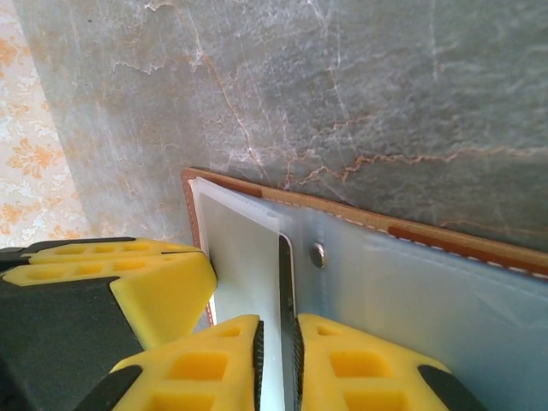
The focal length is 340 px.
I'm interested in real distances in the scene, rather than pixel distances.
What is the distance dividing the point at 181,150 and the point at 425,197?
10.6 cm

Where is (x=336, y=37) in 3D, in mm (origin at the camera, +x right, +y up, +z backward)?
(12, 33, -66)

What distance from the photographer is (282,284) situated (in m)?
0.096

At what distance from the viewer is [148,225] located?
223 millimetres

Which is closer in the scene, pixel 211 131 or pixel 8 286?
pixel 8 286

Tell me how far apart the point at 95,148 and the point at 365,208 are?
268 mm

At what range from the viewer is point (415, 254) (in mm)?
64

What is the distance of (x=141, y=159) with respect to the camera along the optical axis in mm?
189

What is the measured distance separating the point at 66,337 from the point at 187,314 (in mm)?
36

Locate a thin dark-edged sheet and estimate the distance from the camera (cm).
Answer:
[287,283], 9.5 cm

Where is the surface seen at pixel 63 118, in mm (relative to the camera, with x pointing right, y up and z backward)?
(-225, 89, -350)

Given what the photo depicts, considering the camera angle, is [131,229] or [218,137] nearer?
[218,137]

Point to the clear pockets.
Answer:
(411, 292)

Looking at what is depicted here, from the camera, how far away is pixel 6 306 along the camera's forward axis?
8.7 cm

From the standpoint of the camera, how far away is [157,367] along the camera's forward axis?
0.063 metres

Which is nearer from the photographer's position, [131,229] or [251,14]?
[251,14]

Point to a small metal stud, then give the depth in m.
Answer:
(317, 253), 0.086 m

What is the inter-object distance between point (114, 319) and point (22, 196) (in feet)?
1.640

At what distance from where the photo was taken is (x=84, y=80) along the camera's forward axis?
23.3 cm

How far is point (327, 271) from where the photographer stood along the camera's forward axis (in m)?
0.084
